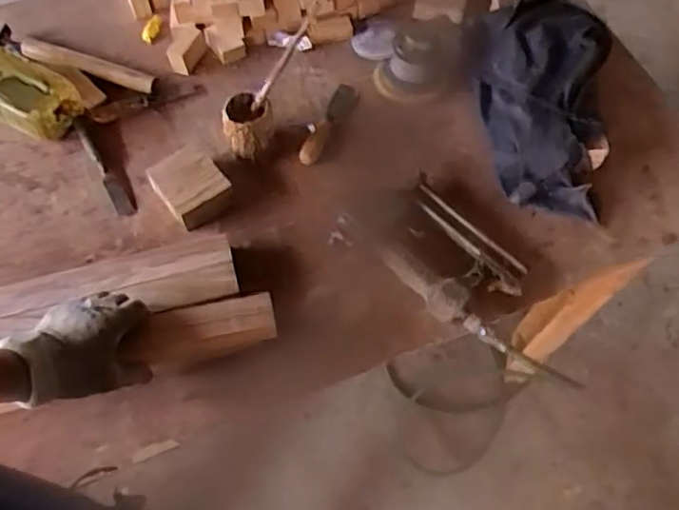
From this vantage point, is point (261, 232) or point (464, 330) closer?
point (464, 330)

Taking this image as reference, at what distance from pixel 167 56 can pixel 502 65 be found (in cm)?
51.9

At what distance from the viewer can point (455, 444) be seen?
4.843 ft

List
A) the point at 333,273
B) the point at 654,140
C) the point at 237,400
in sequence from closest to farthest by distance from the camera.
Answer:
the point at 237,400 < the point at 333,273 < the point at 654,140

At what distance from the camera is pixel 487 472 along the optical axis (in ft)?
4.73

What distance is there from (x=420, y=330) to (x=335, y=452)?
750mm

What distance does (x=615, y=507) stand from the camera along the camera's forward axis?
1366 millimetres

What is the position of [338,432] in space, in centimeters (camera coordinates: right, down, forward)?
(-0.3, 41.5, 145.6)

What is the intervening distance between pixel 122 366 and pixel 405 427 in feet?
3.05

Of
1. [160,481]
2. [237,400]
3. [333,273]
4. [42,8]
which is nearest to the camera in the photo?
[237,400]

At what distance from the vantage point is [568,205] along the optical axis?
34.21 inches

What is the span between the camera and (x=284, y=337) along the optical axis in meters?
0.79

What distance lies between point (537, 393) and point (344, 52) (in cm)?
98.3

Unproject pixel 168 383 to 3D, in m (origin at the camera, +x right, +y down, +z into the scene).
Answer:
(-0.207, 0.156, 0.753)

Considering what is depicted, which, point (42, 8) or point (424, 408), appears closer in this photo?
point (42, 8)

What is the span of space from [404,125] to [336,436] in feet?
2.68

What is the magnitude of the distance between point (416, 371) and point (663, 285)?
73.4 centimetres

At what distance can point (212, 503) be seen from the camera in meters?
1.36

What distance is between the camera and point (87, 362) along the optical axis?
25.63 inches

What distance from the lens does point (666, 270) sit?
1663mm

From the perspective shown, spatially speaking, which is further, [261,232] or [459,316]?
[261,232]

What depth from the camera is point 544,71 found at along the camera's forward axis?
0.92 meters

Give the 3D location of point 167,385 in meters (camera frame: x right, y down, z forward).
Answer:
(-0.207, 0.158, 0.752)
